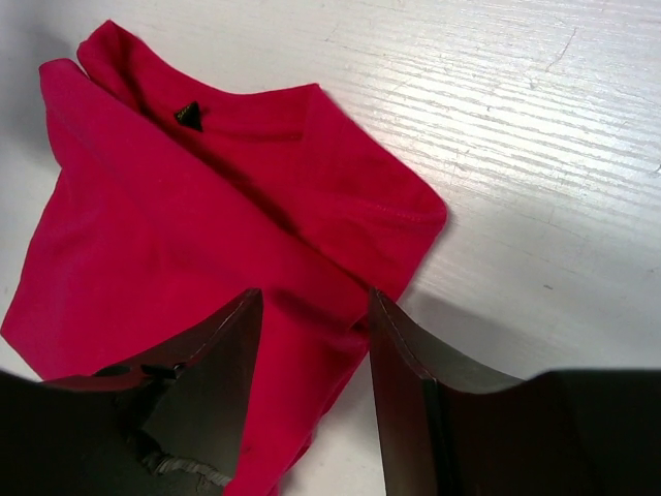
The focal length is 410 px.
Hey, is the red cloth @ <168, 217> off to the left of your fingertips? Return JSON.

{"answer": true}

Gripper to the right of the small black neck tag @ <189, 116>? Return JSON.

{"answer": true}

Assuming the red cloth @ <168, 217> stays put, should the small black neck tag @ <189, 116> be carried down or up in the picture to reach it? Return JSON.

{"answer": "down"}

